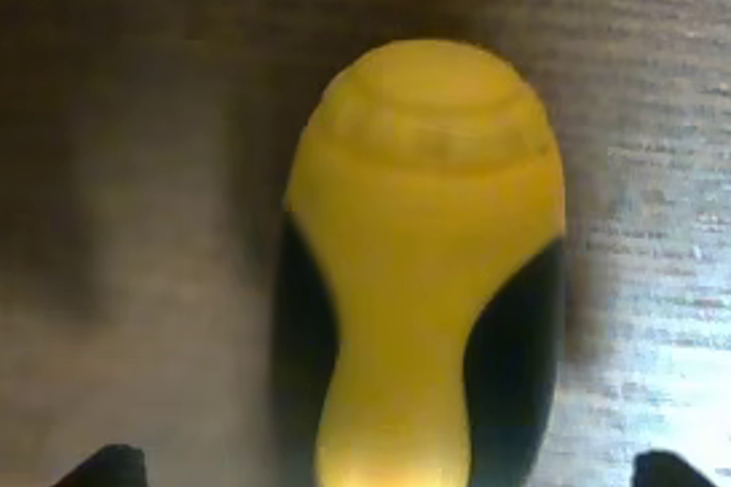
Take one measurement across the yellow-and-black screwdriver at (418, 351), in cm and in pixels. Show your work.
Physical size ≈ 2.7 cm
Edge pixels: (276, 344), (557, 358)
Apparent size = √((557 − 276)² + (358 − 344)²) = 281 px
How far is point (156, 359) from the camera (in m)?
0.12
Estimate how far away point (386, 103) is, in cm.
7.5
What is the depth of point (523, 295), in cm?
7.8
